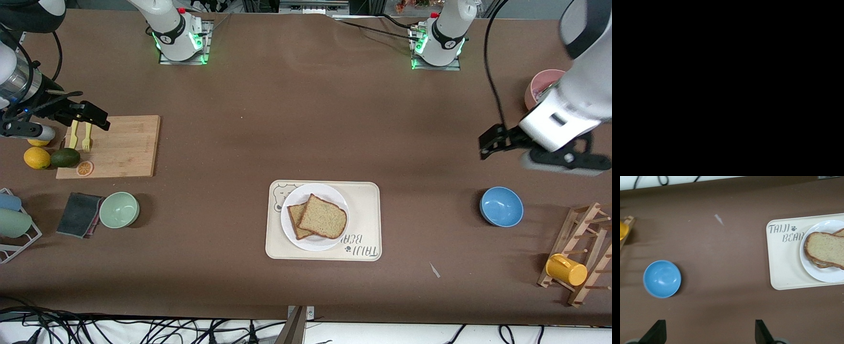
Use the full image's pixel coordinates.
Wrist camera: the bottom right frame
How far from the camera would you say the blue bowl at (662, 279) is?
22.6 inches

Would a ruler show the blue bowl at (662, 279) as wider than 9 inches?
no

